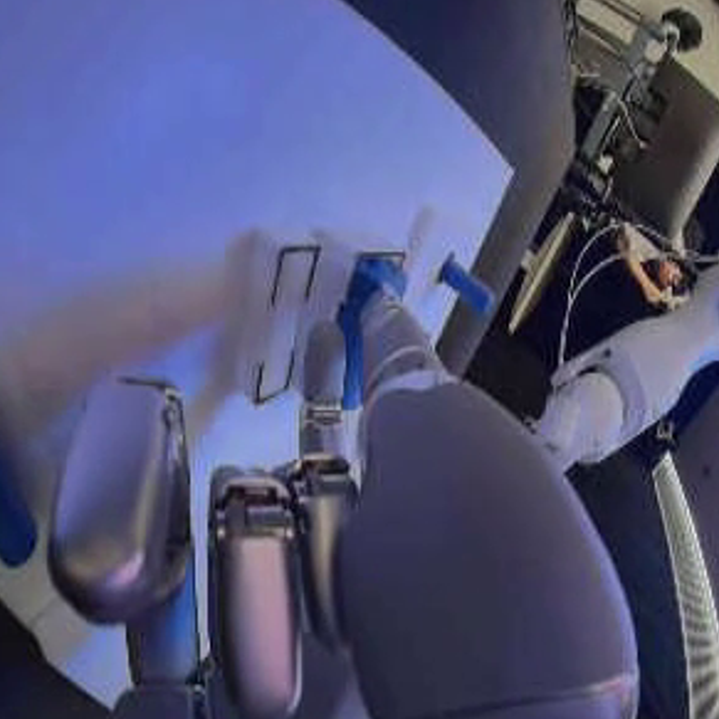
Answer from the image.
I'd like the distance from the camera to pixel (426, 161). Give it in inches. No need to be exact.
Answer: About 7 inches
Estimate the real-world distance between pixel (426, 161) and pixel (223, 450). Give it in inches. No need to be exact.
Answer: About 6 inches
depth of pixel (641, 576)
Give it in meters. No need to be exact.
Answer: About 1.30 meters
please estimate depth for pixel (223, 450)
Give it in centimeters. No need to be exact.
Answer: About 15 centimeters
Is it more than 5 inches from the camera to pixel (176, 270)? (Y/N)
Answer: N
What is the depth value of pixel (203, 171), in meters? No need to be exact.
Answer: About 0.08 meters
